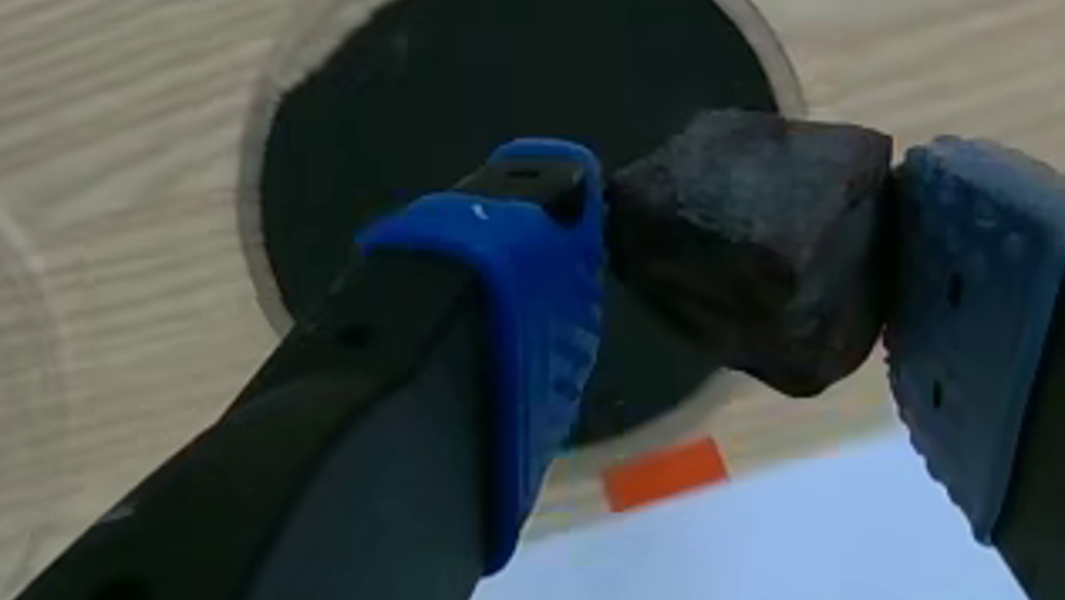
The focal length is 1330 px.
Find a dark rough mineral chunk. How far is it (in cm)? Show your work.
Location: (746, 230)
Edges: (610, 242), (886, 262)
Size in pixels = √((886 − 610)² + (262 − 242)²) = 277 px
True size ≈ 3.0 cm
Depth = focal length × true size / size in pixels = 1330 × 3.0 / 277 = 14.4 cm
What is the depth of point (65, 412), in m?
0.21
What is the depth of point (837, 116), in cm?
22.3
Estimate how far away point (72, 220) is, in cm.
20.8
